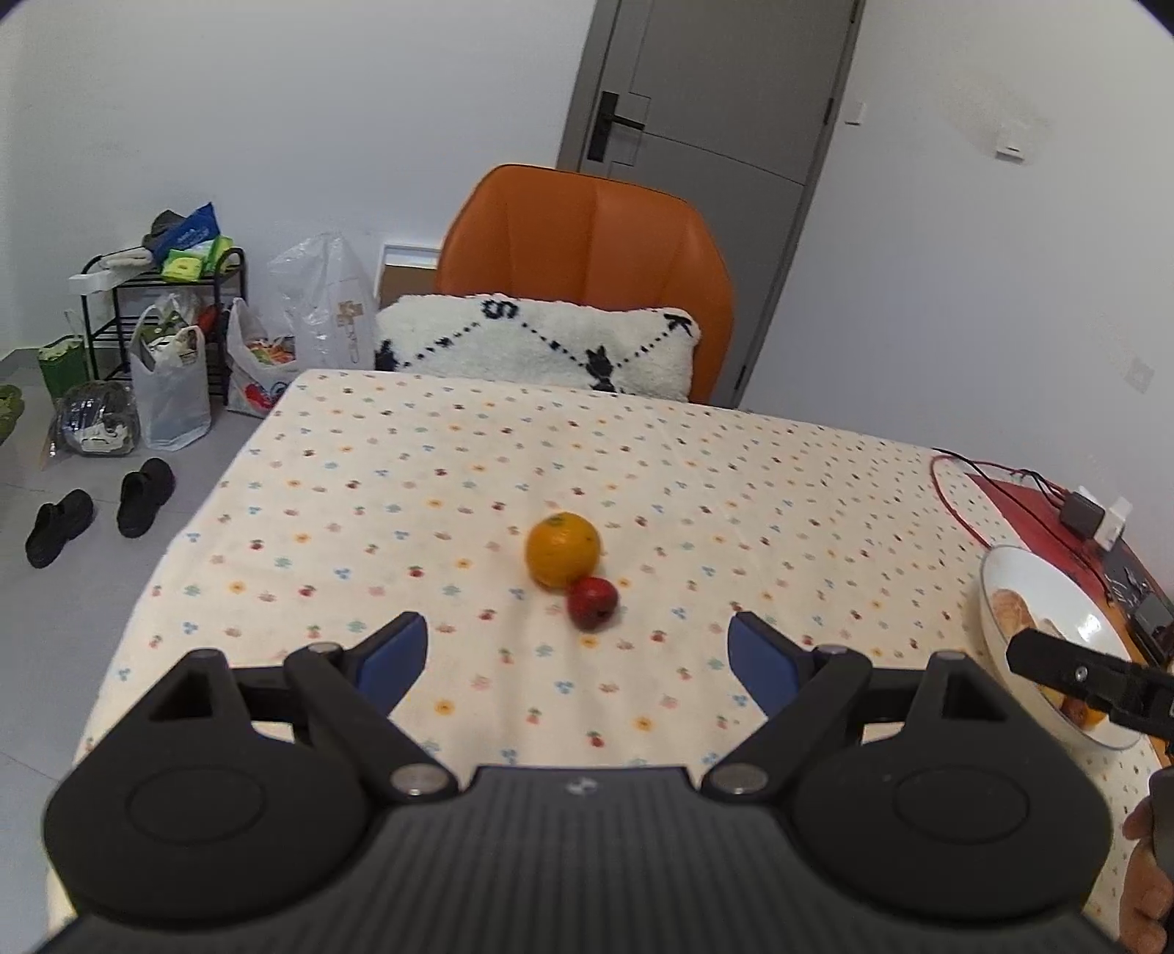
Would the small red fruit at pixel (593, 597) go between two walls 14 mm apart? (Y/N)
N
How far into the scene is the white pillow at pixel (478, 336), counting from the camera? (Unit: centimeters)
68.2 cm
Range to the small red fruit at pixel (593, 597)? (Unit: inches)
10.0 in
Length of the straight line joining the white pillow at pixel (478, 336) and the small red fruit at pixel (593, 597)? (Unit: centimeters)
51.4 cm
